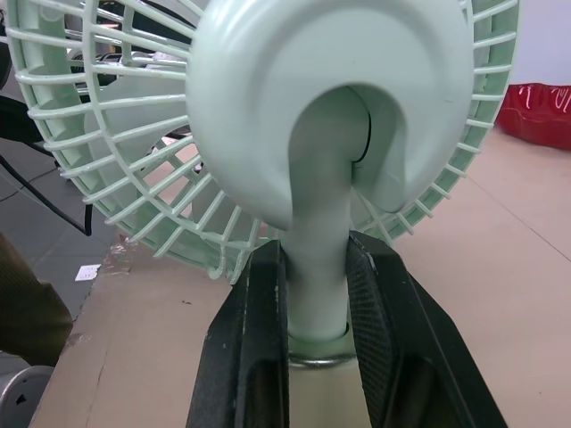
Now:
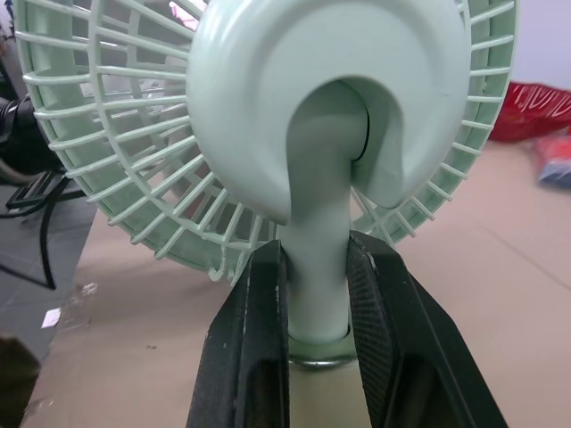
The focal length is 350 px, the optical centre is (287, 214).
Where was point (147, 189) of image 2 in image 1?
moved
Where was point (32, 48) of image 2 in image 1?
moved
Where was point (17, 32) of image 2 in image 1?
moved
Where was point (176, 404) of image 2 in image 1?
hidden
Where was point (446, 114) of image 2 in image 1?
moved
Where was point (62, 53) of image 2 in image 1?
moved
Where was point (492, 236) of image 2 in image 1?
[546, 246]
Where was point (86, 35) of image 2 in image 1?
moved
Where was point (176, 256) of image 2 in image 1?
on the gripper
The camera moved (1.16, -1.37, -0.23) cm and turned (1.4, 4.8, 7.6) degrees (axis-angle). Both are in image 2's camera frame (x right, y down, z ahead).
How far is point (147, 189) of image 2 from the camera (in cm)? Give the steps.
In image 1: it moved, so can't triangulate
Estimated depth ≈ 9.4 cm
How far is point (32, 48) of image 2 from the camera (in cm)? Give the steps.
In image 1: it moved, so can't triangulate
Estimated depth ≈ 8.3 cm
